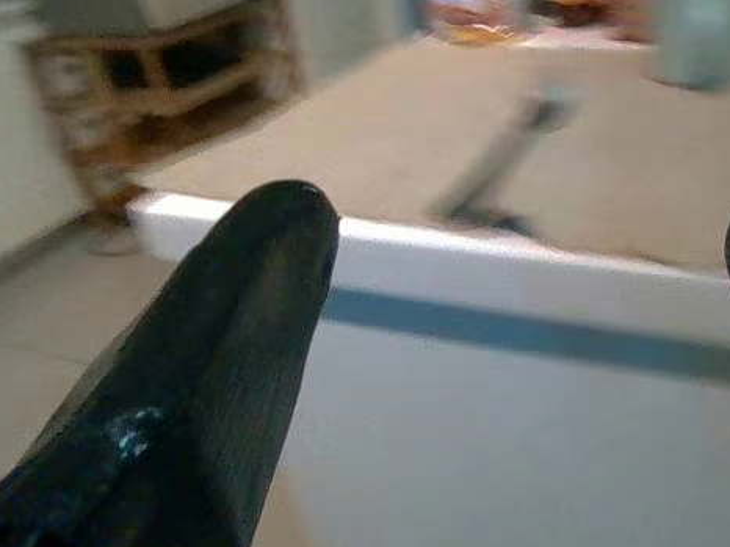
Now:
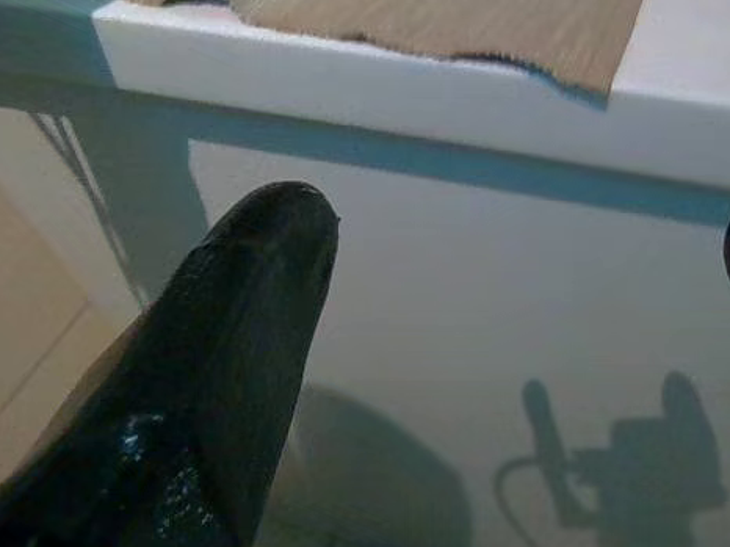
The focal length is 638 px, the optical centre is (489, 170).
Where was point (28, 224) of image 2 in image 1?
hidden
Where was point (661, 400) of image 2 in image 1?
out of view
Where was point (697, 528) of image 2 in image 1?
out of view
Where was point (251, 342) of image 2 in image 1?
on the gripper
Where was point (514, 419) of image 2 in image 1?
out of view
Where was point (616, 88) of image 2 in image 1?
out of view
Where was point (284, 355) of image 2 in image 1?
on the gripper
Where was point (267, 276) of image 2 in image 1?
on the gripper
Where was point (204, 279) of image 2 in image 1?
on the gripper
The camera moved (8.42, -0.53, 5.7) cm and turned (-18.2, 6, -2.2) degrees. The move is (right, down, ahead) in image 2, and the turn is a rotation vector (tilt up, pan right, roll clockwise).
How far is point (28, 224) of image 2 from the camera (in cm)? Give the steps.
Match in image 1: hidden, so can't triangulate
Depth ≈ 39.4 cm
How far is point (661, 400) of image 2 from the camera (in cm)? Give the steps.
Match in image 1: out of view, so can't triangulate
Depth ≈ 33.9 cm
